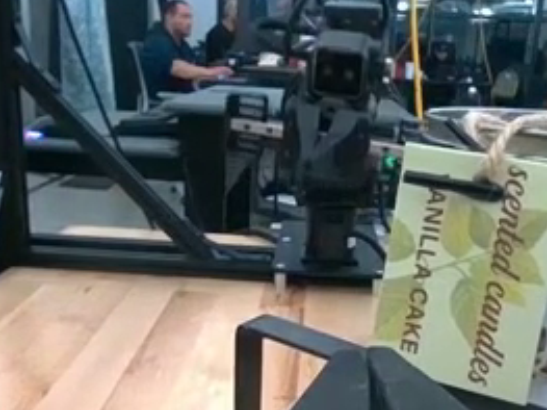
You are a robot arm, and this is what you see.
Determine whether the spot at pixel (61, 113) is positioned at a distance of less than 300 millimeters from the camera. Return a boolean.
False
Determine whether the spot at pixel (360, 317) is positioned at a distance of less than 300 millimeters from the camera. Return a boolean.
False
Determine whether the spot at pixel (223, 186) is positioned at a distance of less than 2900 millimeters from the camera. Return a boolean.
True
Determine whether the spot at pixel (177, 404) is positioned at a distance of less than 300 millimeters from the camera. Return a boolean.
False
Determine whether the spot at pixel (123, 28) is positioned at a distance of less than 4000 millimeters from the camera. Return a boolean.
False
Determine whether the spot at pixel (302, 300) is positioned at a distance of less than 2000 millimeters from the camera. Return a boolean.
True
